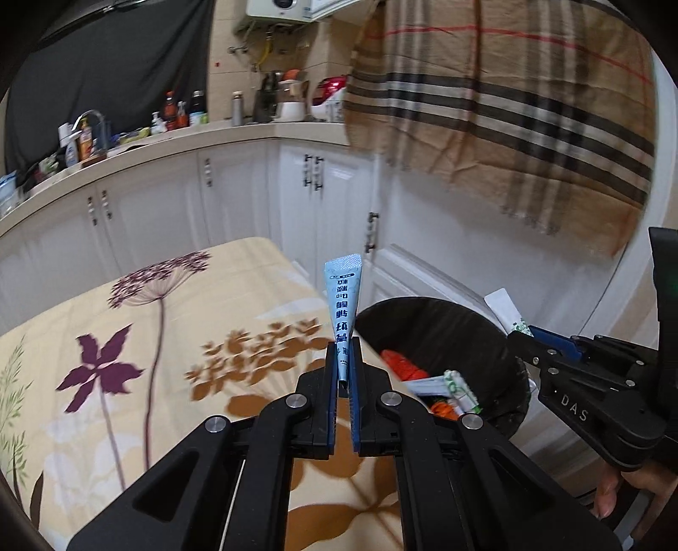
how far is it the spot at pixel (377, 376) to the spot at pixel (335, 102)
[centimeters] ~98.4 cm
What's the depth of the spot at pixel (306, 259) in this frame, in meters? ~1.094 m
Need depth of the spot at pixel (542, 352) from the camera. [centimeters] ~12.6 cm
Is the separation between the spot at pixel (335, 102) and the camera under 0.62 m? no
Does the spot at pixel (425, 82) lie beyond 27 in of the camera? no
